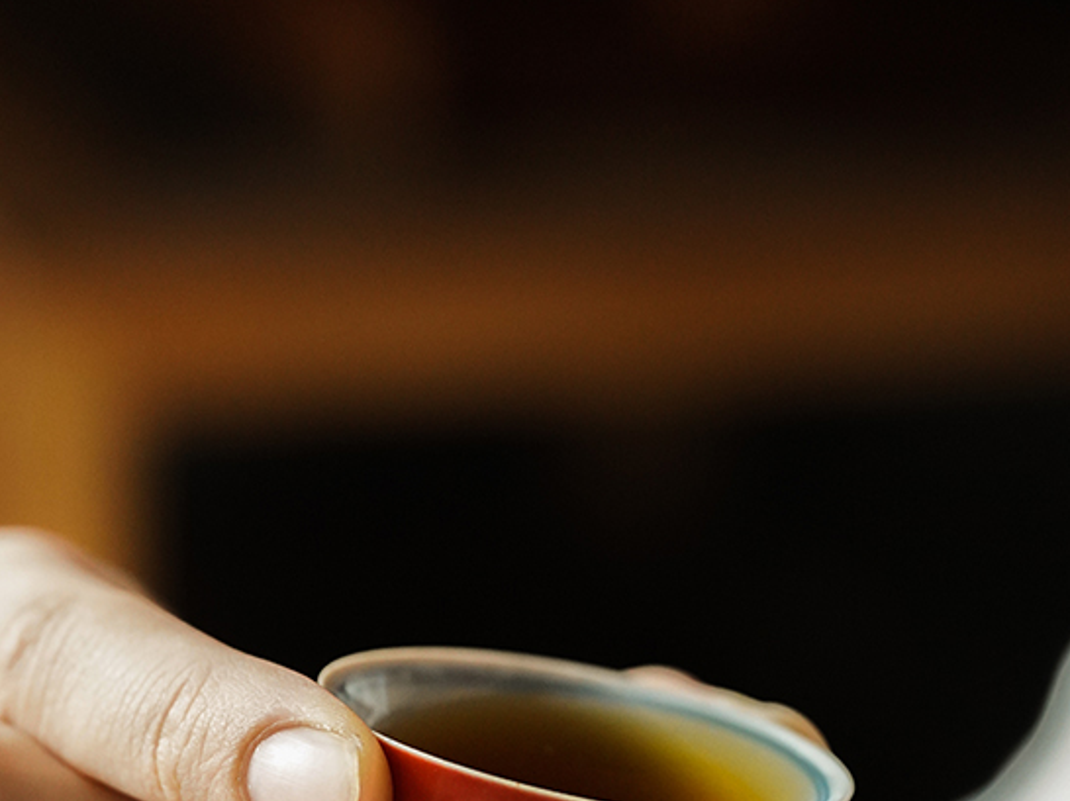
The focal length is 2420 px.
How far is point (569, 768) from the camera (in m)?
0.308
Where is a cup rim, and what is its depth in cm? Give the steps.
Position in the image: (604, 682)
Endpoints: (330, 662), (851, 776)
Size in pixels = √((851 − 330)² + (776 − 662)²) = 533 px
Actual size ≈ 6.6 cm
Depth = focal length × actual size / size in pixels = 2420 × 6.6 / 533 = 30.0 cm
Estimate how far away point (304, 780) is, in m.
0.265
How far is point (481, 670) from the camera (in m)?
0.303
